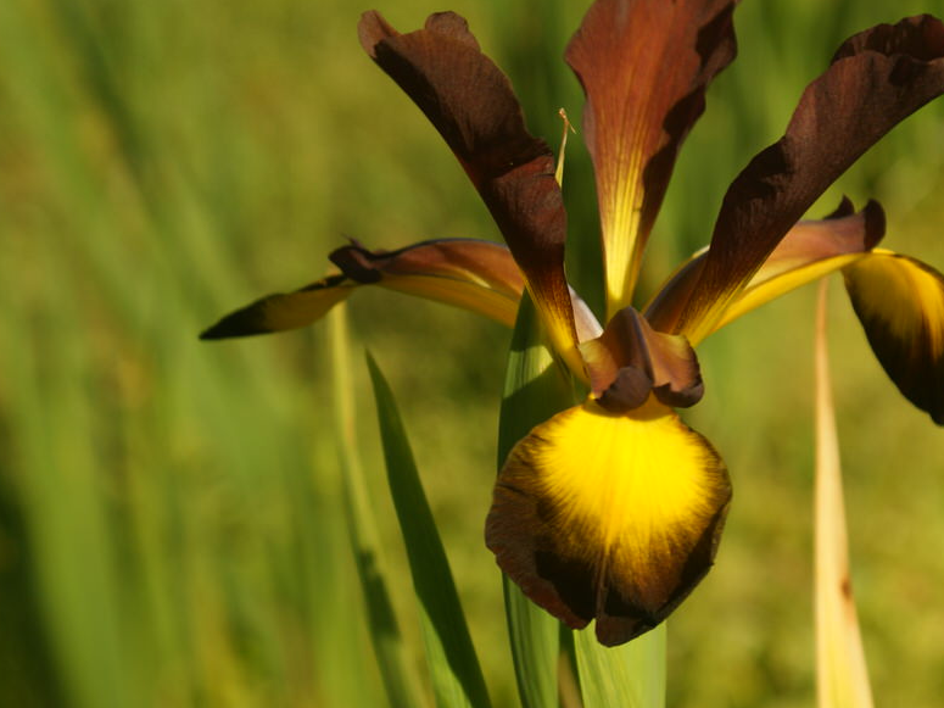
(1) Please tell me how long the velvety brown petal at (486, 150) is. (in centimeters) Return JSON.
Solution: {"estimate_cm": 5.9}
